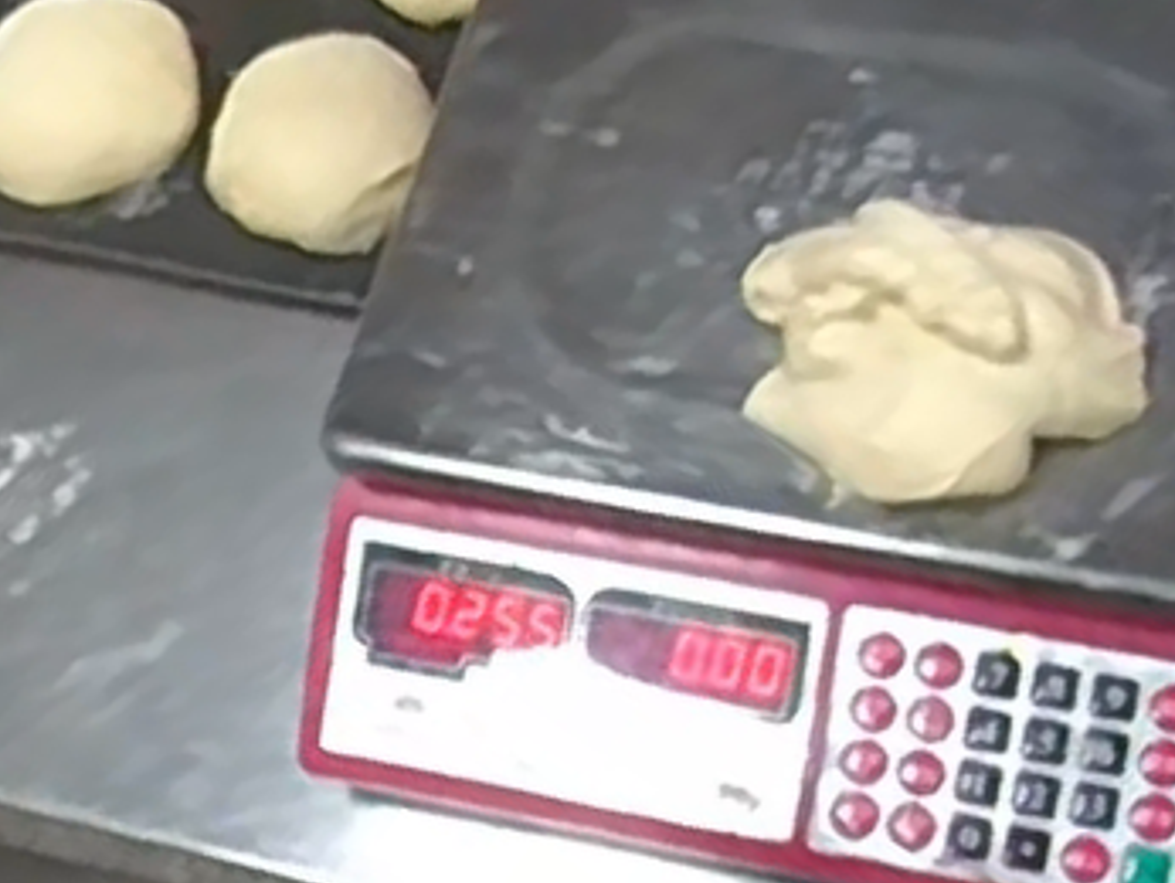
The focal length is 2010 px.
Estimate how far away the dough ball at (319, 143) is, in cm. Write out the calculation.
Edges: (207, 141), (427, 140)
Real size ≈ 8.6 cm
Size in the image = √((427 − 207)² + (141 − 140)²) = 220 px
Depth = focal length × real size / size in the image = 2010 × 8.6 / 220 = 78.6 cm
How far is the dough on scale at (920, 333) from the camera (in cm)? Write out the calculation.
Edges: (743, 404), (1147, 401)
Real size ≈ 12.1 cm
Size in the image = √((1147 − 743)² + (404 − 401)²) = 404 px
Depth = focal length × real size / size in the image = 2010 × 12.1 / 404 = 60.2 cm
